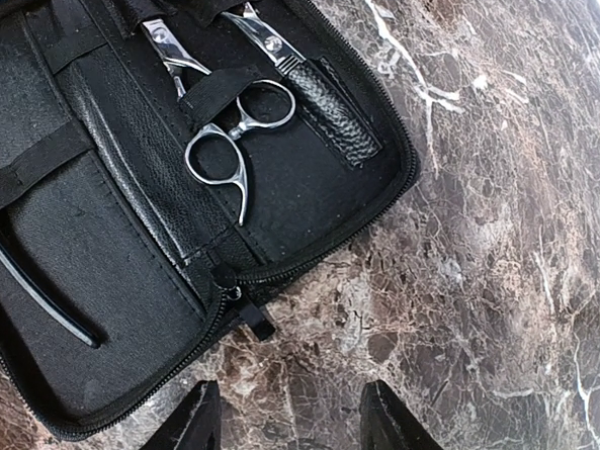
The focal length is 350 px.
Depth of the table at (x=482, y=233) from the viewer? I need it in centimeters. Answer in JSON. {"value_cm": 17.8}
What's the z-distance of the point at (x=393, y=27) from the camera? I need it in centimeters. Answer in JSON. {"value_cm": 17.8}
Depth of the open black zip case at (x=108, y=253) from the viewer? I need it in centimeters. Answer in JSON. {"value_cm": 12.8}
